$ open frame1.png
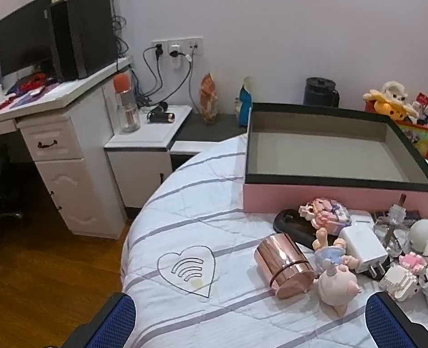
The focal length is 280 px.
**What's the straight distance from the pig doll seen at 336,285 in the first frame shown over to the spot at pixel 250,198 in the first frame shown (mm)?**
157mm

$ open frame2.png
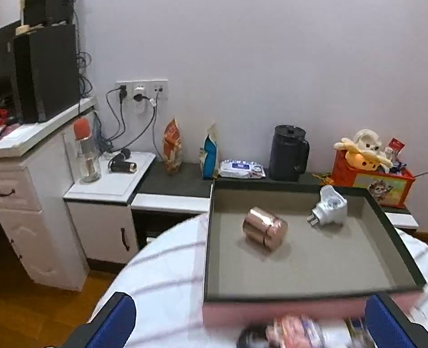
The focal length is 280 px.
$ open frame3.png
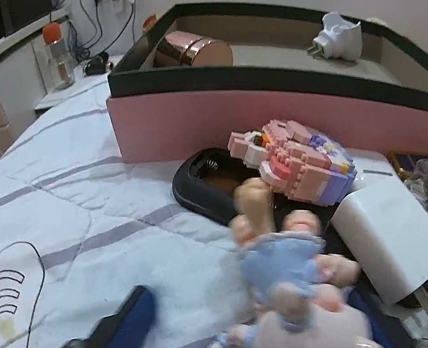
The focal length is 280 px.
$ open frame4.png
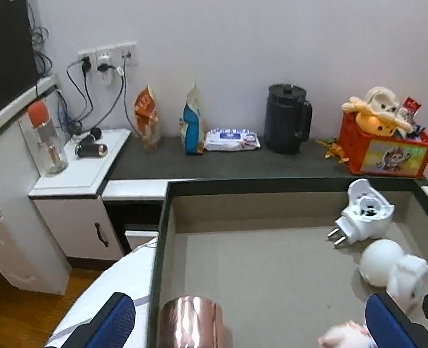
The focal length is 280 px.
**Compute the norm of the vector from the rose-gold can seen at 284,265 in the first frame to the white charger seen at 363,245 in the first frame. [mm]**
98mm

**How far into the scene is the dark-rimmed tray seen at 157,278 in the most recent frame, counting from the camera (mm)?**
194mm

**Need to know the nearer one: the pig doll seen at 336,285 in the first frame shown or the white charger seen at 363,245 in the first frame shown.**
The pig doll

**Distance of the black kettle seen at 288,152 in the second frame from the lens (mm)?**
1093mm

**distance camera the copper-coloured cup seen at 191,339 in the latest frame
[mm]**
157mm

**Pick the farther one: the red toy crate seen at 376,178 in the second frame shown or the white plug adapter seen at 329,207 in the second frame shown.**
The red toy crate

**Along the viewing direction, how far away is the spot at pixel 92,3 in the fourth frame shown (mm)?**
814mm

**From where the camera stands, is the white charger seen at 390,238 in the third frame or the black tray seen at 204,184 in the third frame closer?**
The white charger

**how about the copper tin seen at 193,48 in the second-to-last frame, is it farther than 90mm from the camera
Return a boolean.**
True

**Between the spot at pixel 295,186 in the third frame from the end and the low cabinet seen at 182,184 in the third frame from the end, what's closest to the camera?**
The spot at pixel 295,186 in the third frame from the end

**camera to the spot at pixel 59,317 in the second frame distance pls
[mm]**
986mm

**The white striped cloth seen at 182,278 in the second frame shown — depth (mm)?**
349mm

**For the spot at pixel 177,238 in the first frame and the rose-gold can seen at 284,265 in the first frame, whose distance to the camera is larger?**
The spot at pixel 177,238 in the first frame

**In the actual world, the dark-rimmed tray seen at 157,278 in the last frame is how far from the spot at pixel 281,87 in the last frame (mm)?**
871mm

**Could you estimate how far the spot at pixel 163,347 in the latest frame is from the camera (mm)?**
157mm

